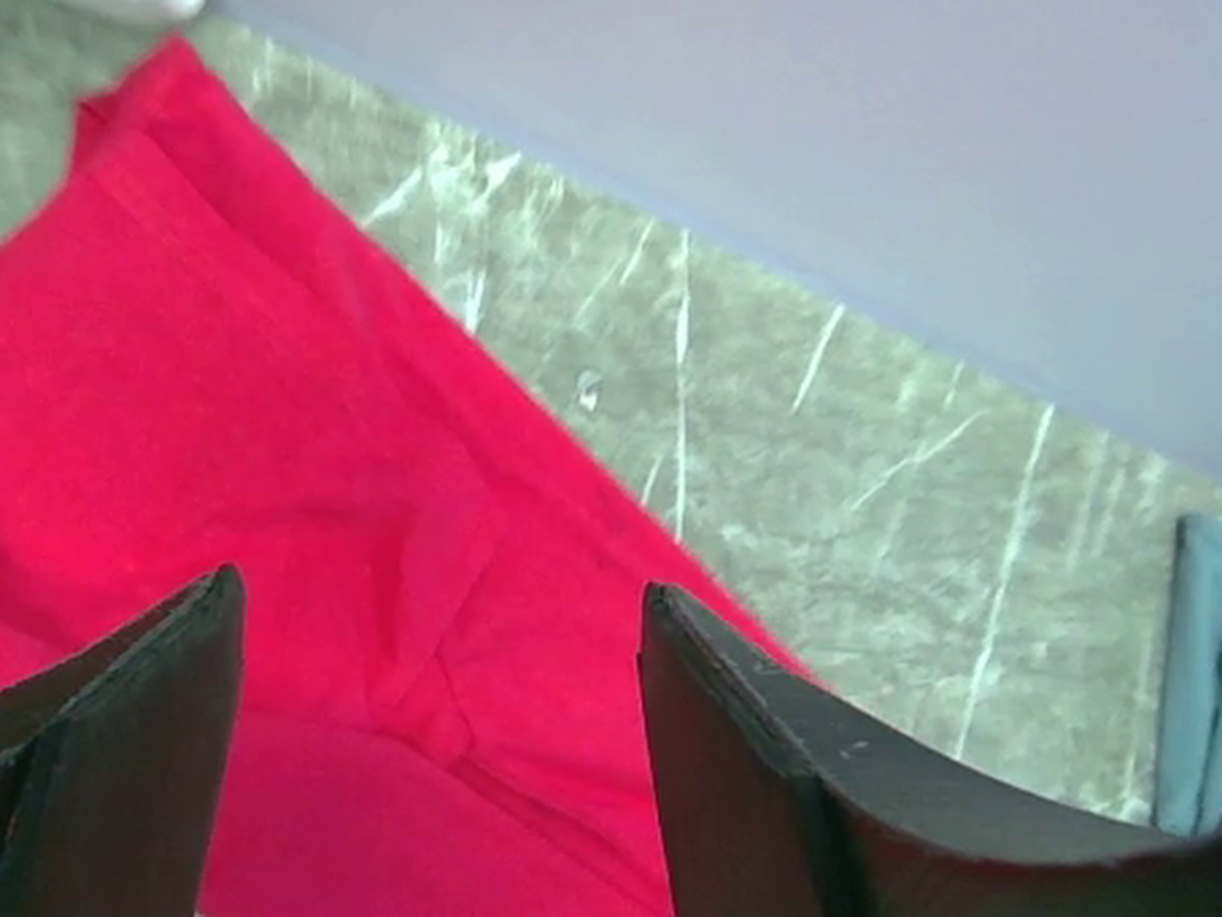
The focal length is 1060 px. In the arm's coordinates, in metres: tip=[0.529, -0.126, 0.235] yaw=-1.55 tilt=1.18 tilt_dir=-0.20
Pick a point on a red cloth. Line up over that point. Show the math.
Red cloth: pixel (190, 376)
Where the gripper would land: (154, 676)
Error right in the image ≈ 0.003 m
Error up in the image ≈ 0.100 m
Image right, in the arm's axes = (cos(yaw), sin(yaw)) = (cos(-1.55), sin(-1.55)) = (0.021, -1.000)
Image up, in the arm's axes = (-sin(yaw), cos(yaw)) = (1.000, 0.021)
Move = error right × image right + error up × image up = 0.003 × (0.021, -1.000) + 0.100 × (1.000, 0.021) = (0.100, -0.001) m
New position = tip + move = (0.529, -0.126) + (0.100, -0.001) = (0.629, -0.127) m
Distance to move = √(0.100² + (-0.001)²) = 0.100 m
Lined up to begin with (within 0.02 m)? 0.100 ≥ 0.02, so no
